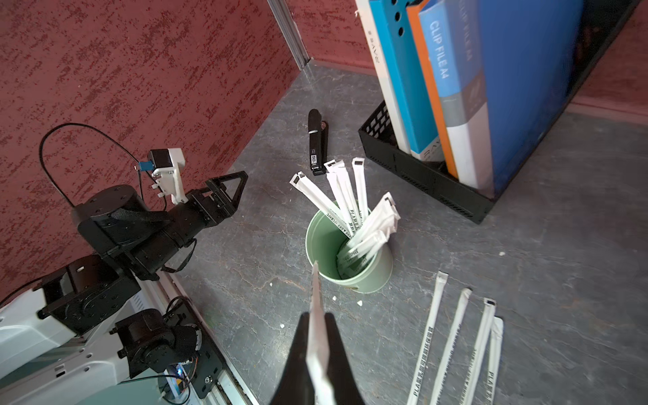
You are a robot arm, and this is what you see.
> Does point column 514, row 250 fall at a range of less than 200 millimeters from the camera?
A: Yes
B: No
B
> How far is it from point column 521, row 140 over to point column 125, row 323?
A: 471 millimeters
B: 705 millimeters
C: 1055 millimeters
B
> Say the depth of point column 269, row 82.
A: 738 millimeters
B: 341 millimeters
A
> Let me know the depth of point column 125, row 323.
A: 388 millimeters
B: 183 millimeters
A
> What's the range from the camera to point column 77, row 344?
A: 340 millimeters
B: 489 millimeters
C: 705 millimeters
A
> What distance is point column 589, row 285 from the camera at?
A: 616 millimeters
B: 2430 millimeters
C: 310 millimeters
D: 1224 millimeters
C
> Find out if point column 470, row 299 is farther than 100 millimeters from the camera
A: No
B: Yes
B
